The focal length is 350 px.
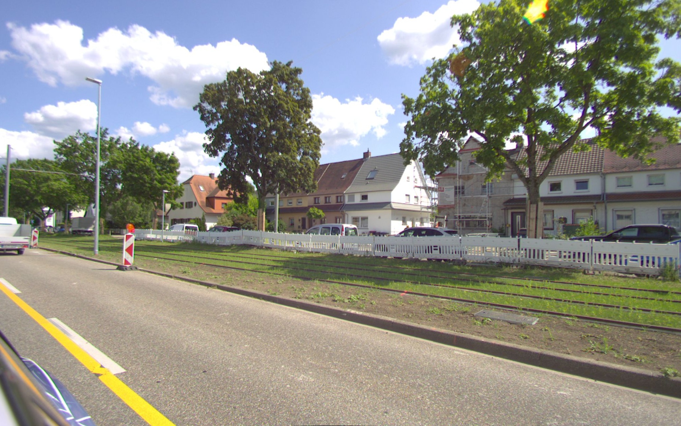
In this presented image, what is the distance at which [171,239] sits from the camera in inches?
1235

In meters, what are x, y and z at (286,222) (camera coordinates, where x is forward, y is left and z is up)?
(48.95, 6.77, -1.39)

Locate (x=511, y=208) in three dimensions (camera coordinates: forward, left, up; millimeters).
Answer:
(29282, -14595, 301)

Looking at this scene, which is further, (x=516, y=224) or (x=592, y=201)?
(x=516, y=224)

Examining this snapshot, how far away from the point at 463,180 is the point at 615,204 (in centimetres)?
1140

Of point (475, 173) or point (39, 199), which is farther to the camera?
point (39, 199)

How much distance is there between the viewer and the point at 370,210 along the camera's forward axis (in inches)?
1541

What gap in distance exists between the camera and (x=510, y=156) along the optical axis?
48.1 ft

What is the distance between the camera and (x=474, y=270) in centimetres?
1243

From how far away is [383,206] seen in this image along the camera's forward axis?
38.2 metres

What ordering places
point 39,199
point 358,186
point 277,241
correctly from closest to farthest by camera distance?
point 277,241 → point 358,186 → point 39,199

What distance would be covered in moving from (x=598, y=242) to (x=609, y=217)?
60.0 ft

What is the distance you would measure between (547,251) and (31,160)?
8670 cm

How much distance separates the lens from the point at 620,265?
11.2 meters

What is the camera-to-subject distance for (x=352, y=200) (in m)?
41.8

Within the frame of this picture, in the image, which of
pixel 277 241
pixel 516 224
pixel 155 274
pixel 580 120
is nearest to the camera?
pixel 155 274

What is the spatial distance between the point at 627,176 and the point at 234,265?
28.0m

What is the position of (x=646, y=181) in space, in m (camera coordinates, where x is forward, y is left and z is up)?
(24.73, -21.72, 2.04)

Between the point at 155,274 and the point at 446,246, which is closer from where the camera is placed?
the point at 155,274

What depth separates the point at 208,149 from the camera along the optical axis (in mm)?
26089

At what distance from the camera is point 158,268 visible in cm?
1248

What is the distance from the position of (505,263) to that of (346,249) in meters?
7.75

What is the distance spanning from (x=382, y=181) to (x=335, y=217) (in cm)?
724
